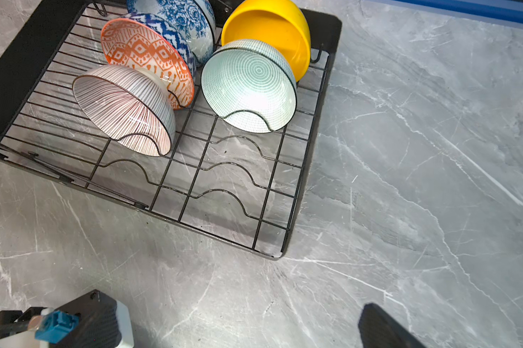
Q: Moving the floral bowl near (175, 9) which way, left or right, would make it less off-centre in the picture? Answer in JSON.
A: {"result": "right"}
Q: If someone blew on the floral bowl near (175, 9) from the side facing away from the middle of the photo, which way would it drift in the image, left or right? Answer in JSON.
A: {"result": "right"}
